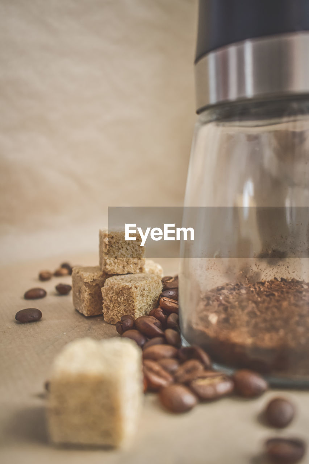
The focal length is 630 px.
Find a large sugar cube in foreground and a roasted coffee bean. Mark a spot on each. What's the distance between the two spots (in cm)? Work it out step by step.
Large sugar cube in foreground: at (95, 393), depth ~ 12.3 cm
Roasted coffee bean: at (212, 386), depth ~ 13.7 cm
Offset in the image plane ~ 2.4 cm
Depth offset = 13.7 - 12.3 = 1.4 cm
Distance = sqrt(offset in the image plane**2 + depth offset**2) = sqrt(2.4**2 + 1.4**2) = 2.8 cm
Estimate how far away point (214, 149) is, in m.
0.160
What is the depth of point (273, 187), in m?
0.176
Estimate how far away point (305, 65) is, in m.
0.135
